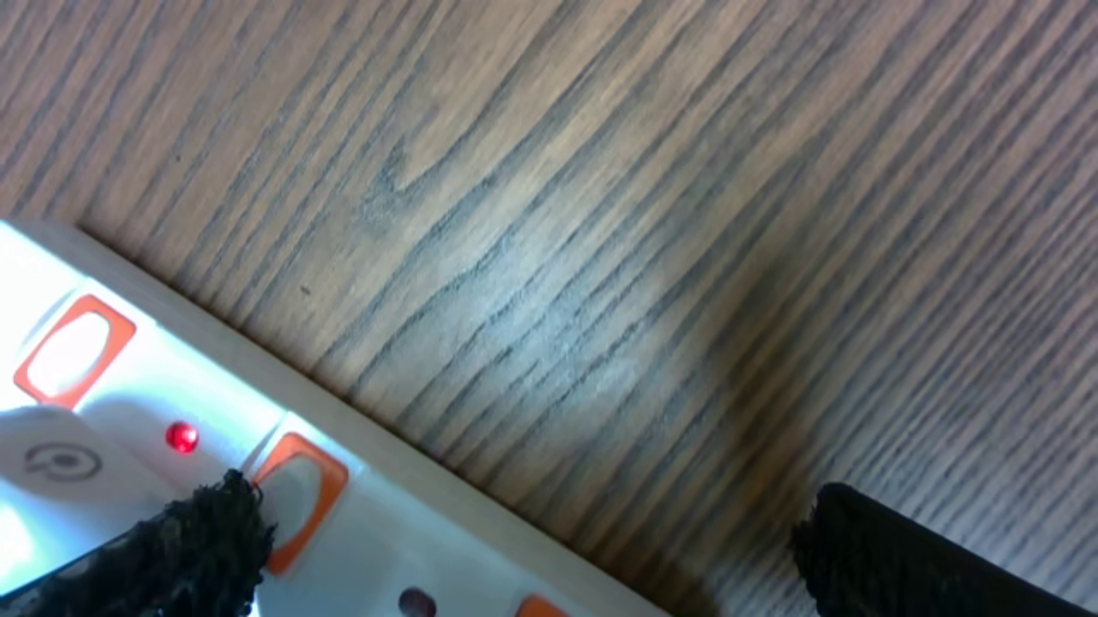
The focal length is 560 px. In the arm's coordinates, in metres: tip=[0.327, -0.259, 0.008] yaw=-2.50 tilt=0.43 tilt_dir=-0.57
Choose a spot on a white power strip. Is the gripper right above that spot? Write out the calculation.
White power strip: at (398, 542)
Going straight down, the gripper lands at: (559, 471)
Error right in the image ≈ -0.025 m
Error up in the image ≈ -0.007 m
Image right, in the arm's axes = (cos(yaw), sin(yaw)) = (cos(-2.50), sin(-2.50)) = (-0.801, -0.598)
Image up, in the arm's axes = (-sin(yaw), cos(yaw)) = (0.598, -0.801)
Move = error right × image right + error up × image up = -0.025 × (-0.801, -0.598) + (-0.007) × (0.598, -0.801) = (0.016, 0.021) m
Goal = tip + move = (0.327, -0.259) + (0.016, 0.021) = (0.343, -0.238) m
Length of the move = √(0.016² + 0.021²) = 0.026 m
Lined up (within 0.02 m)? 0.026 ≥ 0.02, so no
